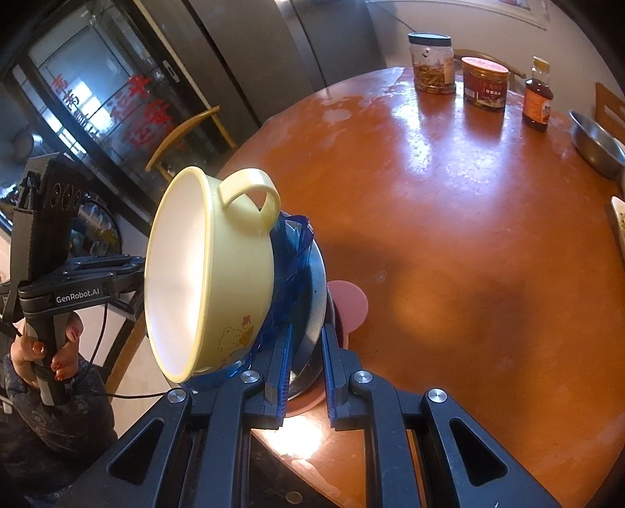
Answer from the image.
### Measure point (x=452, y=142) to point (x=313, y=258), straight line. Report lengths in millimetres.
316 mm.

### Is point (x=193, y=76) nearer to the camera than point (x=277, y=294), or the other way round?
Point (x=277, y=294).

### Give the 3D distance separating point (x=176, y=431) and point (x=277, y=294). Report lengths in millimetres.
83 mm.

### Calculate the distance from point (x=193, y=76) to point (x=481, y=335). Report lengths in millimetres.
1726 mm.

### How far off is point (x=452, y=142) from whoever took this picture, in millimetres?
280 mm.

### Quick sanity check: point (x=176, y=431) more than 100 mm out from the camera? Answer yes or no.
No.

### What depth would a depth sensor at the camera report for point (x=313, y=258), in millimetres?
135 mm.

